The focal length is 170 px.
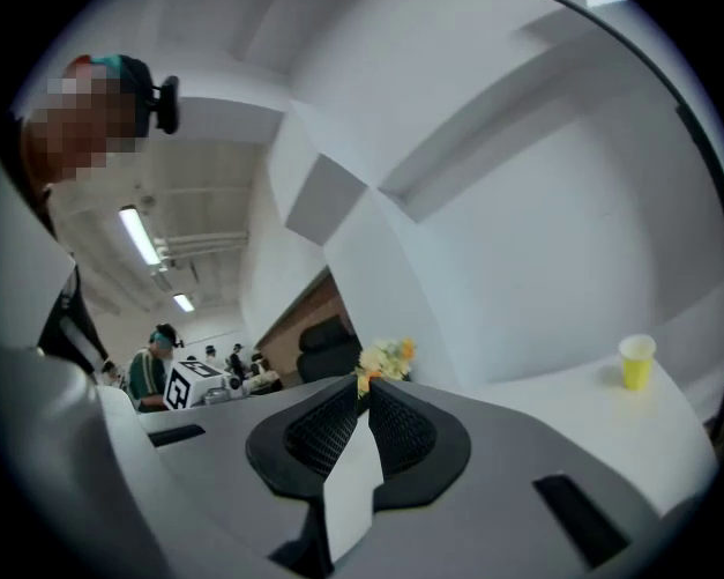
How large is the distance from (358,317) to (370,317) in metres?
0.072

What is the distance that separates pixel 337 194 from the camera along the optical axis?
0.612 meters

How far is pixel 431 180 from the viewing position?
580 millimetres

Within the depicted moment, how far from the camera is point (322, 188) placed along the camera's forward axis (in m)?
0.597

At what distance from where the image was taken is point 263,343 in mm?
3303

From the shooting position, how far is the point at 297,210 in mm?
690

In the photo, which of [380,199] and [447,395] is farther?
[380,199]

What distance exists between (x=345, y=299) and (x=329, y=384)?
71.0cm

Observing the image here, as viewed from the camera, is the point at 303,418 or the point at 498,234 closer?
the point at 303,418

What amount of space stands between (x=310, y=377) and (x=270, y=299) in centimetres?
126.1

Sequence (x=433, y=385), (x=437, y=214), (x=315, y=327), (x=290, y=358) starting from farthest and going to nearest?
1. (x=290, y=358)
2. (x=315, y=327)
3. (x=437, y=214)
4. (x=433, y=385)

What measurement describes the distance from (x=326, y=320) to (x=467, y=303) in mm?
807

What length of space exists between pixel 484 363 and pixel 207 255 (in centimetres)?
370.3

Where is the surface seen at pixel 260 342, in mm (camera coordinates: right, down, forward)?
(-2164, 1129, 3311)

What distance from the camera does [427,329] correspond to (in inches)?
20.50

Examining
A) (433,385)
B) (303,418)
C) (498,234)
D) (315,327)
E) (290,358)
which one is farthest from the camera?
(290,358)

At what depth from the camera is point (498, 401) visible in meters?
0.312

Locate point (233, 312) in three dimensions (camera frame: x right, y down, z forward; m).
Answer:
(-3.462, 0.621, 4.060)

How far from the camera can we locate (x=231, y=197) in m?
1.808

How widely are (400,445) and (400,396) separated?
2.8cm

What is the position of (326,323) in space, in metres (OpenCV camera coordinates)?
(-0.224, 0.210, 1.062)

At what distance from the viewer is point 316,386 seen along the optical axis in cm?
9.4

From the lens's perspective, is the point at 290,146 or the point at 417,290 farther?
the point at 290,146
